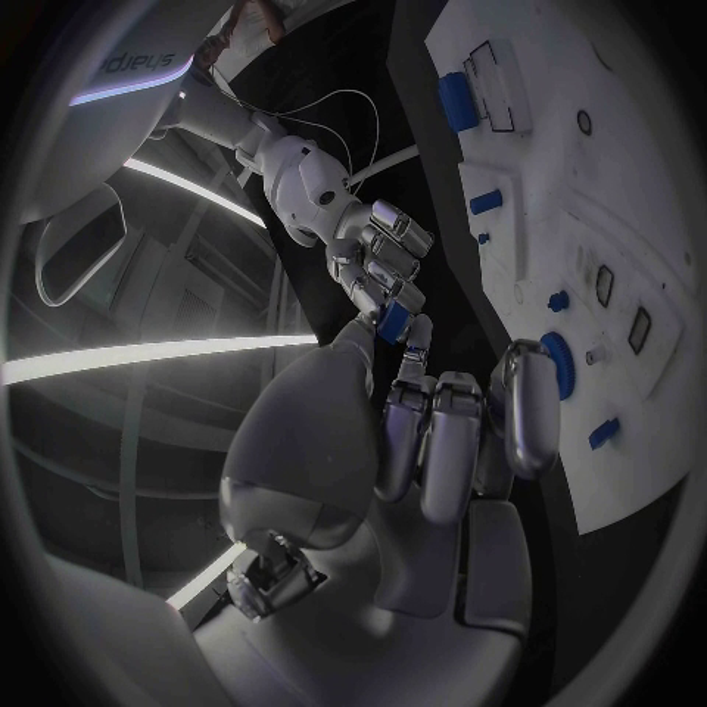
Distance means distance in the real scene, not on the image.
Question: Next, the distance between the spot at pixel (209, 262) and the spot at pixel (321, 332). A rough figure will do.
Answer: 193 centimetres.

Question: Compare the depth of the spot at pixel (229, 343) and the spot at pixel (533, 330). Which is farther?
Answer: The spot at pixel (229, 343).

Question: How far is the spot at pixel (321, 332) from where the picture was taken? A rough figure will do.
Answer: 178 centimetres.

Question: Looking at this photo, is the spot at pixel (209, 262) or the spot at pixel (254, 242) farther from where the picture was taken?
Answer: The spot at pixel (254, 242).

Question: Which is closest to the camera between the spot at pixel (290, 257) and the spot at pixel (461, 173)?
Answer: The spot at pixel (461, 173).

Question: distance from the spot at pixel (461, 173) to the spot at pixel (229, 343)? A rough figure will do.
Answer: 182 centimetres.

Question: Calculate the distance from the spot at pixel (290, 257) to the spot at pixel (533, 330). A rough figure will do.
Answer: 155 centimetres.

